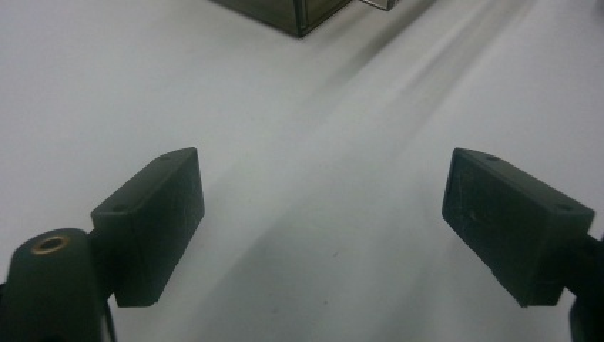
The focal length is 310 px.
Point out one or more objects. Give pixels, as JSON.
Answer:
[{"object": "drawer box", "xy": [285, 10]}]

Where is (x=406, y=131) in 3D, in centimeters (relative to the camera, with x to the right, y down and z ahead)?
(4.7, -1.8, 14.0)

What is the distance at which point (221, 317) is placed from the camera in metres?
0.103

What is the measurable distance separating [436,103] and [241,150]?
0.095 metres

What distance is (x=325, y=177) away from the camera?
0.427 ft

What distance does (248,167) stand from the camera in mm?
137

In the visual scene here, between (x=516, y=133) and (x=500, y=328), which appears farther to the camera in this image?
(x=516, y=133)

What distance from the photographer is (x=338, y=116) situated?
149 mm

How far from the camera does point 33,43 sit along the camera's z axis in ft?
0.712

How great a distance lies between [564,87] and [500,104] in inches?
1.30

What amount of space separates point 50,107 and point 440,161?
0.209 metres

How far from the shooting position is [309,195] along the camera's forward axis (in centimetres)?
12.6

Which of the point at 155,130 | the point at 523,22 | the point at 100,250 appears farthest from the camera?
the point at 523,22

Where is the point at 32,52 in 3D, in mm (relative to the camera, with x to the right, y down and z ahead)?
(-185, -82, 211)

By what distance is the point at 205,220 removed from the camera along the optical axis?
124 mm

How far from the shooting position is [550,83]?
0.147 metres

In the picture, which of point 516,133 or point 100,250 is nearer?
point 100,250

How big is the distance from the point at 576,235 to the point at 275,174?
0.325ft
